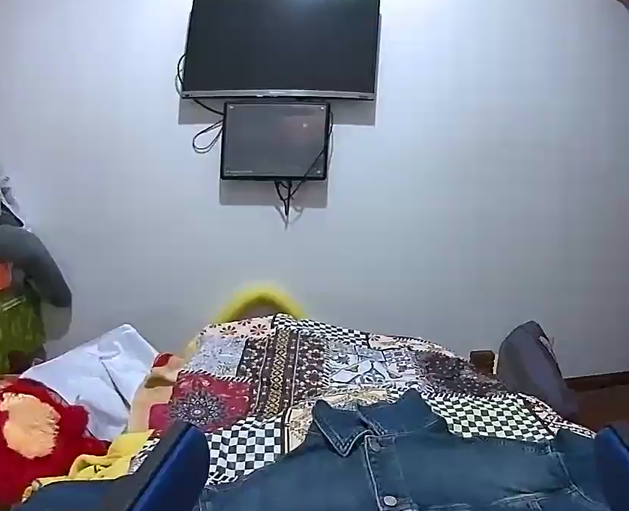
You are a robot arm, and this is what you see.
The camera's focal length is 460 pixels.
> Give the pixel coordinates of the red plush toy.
(16, 434)
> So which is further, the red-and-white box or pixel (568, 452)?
Red-and-white box not visible
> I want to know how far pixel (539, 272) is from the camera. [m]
1.88
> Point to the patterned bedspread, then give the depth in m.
(325, 368), 0.96 m
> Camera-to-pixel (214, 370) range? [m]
0.93
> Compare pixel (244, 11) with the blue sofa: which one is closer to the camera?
Not in frame
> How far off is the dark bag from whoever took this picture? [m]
1.72
